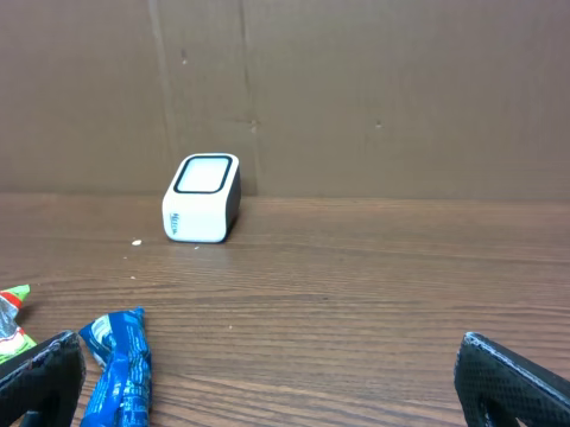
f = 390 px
If y counts upward from the bottom of the image, does max(y of the blue foil packet located at x=113, y=333, y of the white rounded-square plastic scanner) equal the y of the blue foil packet located at x=113, y=333?
A) yes
B) no
B

If someone wants the gripper to back off from the white rounded-square plastic scanner, which way, left or right, should they move it in the camera's view?
A) right
B) left
A

Which half of the photo should I crop off to remove the blue foil packet located at x=113, y=333, left or right?
A) left
B) right
A

Would it be accurate to say the white rounded-square plastic scanner is farther from the camera than the blue foil packet located at x=113, y=333?
A) no
B) yes
B

If this photo were mirrored by mistake, on which side of the white rounded-square plastic scanner would the blue foil packet located at x=113, y=333 appear, right or left?
A) right
B) left
A

